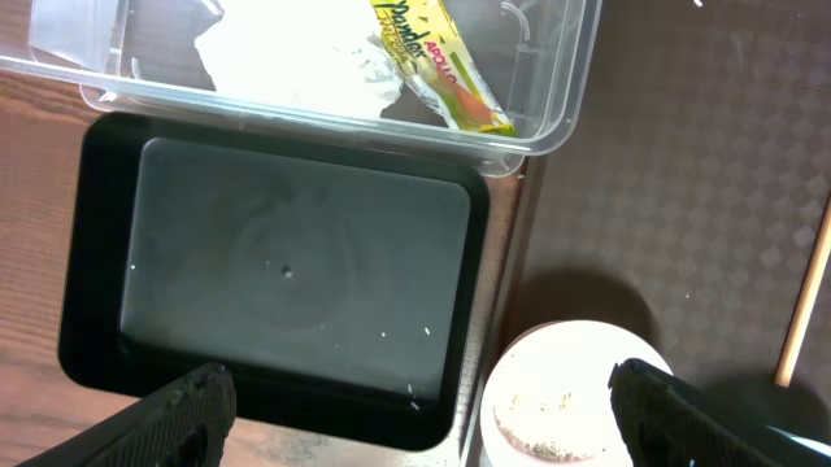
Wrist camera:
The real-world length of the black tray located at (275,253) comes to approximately 27.4 centimetres.
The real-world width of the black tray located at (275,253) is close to 19.5 centimetres.
